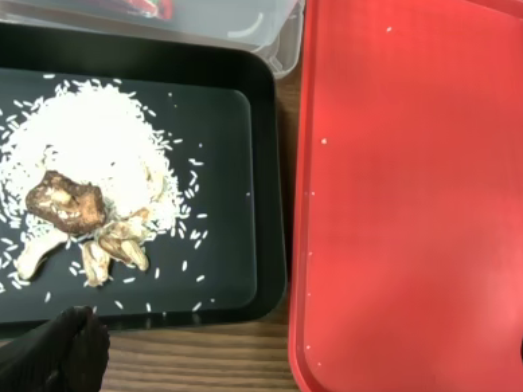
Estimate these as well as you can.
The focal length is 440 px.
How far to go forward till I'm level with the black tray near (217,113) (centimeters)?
24.9 centimeters
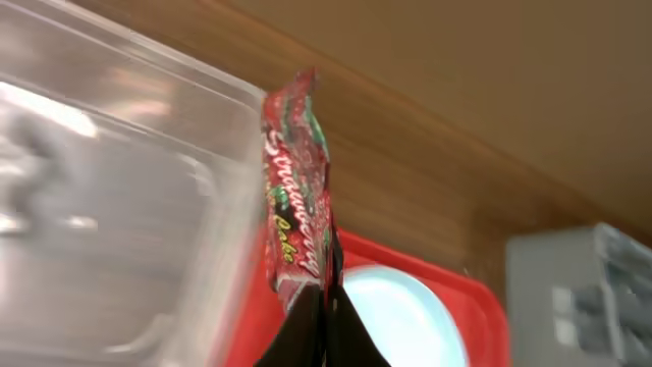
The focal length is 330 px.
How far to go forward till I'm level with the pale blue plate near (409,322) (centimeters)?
15.3 centimeters
